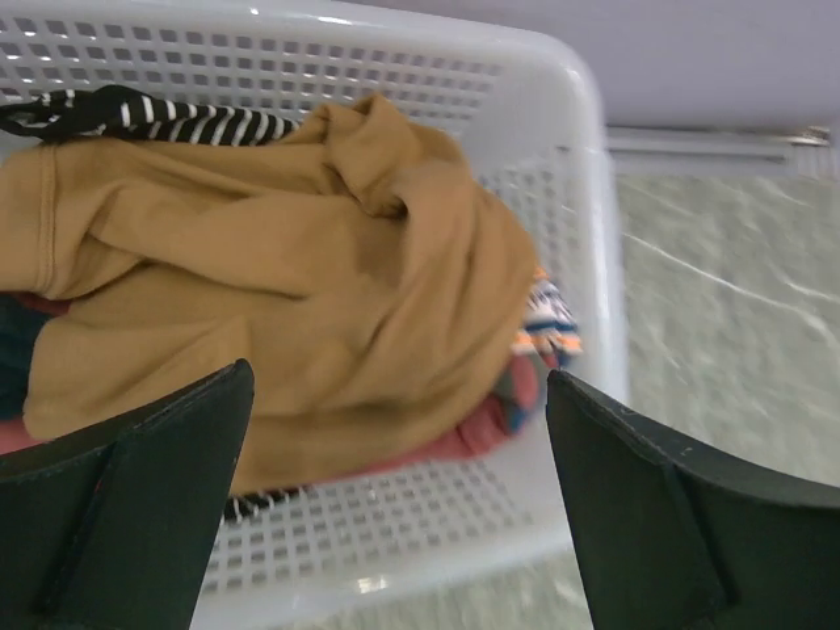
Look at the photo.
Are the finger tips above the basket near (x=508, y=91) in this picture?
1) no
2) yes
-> 1)
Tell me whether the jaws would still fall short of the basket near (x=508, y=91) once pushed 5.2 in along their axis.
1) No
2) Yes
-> 2)
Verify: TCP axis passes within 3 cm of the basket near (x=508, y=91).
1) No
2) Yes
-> 1)
